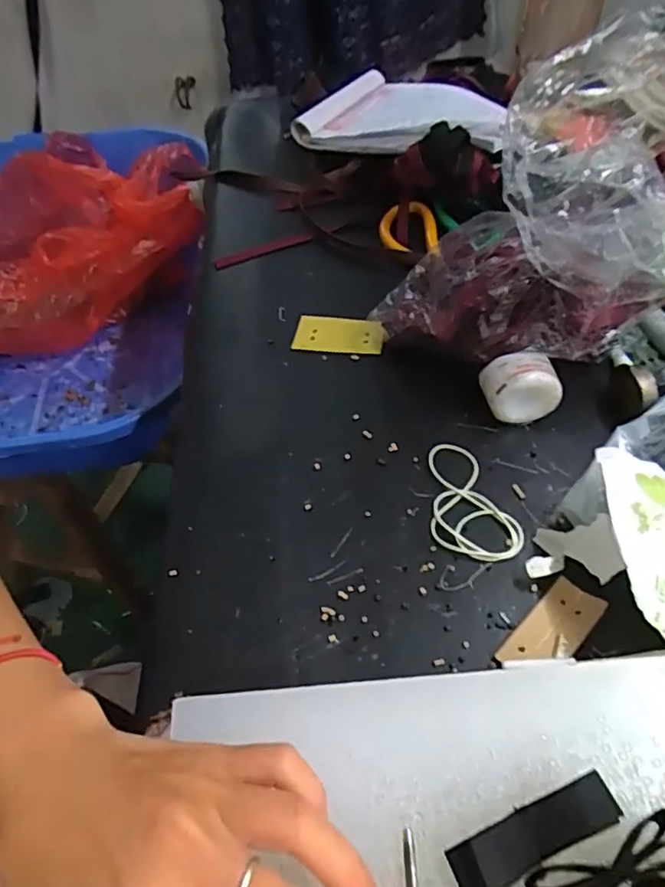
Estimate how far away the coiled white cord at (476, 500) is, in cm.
36.0
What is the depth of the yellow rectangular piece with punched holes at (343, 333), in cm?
45.4
